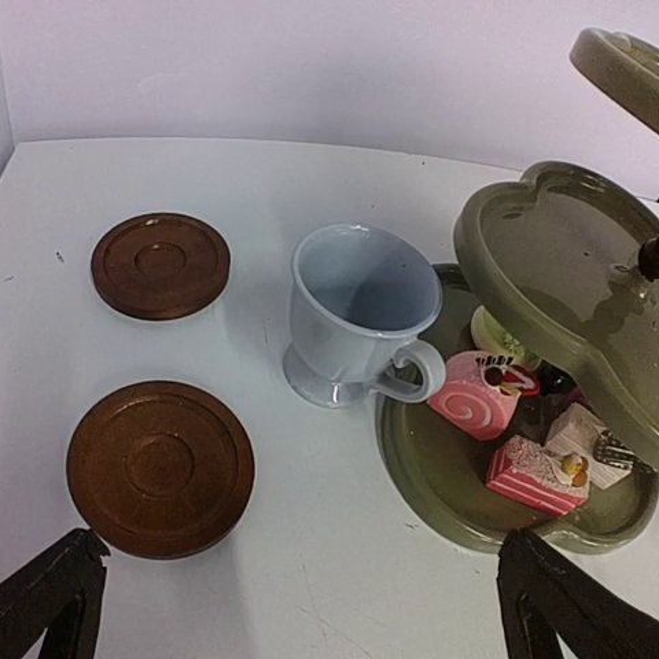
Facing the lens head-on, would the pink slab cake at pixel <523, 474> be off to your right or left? Left
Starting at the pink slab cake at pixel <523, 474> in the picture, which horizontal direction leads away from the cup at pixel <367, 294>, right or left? Right
